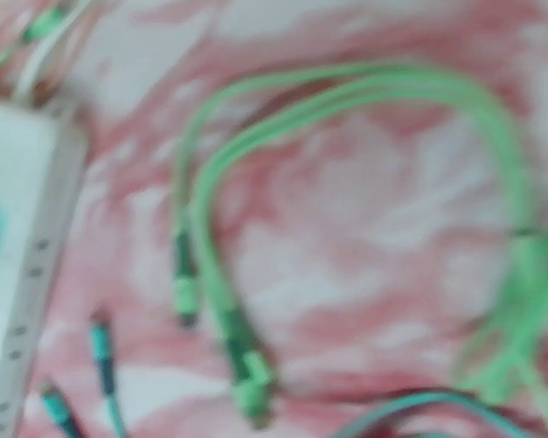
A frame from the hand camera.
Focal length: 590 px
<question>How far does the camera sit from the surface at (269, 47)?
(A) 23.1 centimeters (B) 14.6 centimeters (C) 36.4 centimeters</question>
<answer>A</answer>
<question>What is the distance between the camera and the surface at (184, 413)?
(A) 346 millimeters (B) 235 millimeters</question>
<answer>B</answer>
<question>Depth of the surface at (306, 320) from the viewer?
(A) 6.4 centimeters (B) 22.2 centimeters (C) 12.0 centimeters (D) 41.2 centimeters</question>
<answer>B</answer>
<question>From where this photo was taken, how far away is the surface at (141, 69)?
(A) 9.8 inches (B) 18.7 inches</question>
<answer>A</answer>
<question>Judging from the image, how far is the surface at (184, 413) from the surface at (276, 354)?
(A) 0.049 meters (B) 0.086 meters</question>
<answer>A</answer>
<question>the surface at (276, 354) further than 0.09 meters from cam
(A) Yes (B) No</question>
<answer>A</answer>
